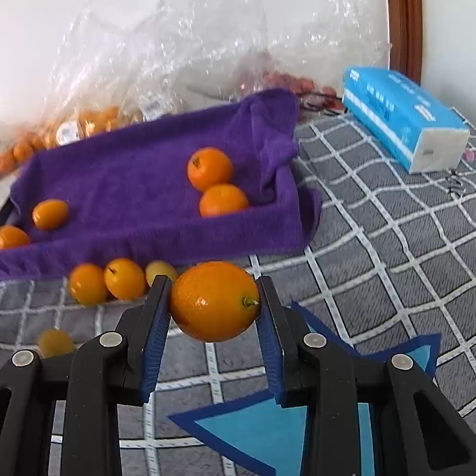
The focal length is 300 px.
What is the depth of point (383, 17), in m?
0.420
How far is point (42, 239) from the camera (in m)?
0.283
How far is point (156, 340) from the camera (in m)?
0.084
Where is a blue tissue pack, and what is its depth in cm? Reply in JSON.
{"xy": [404, 118], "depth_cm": 23.1}
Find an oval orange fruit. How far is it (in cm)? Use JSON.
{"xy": [215, 301], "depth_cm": 9.7}
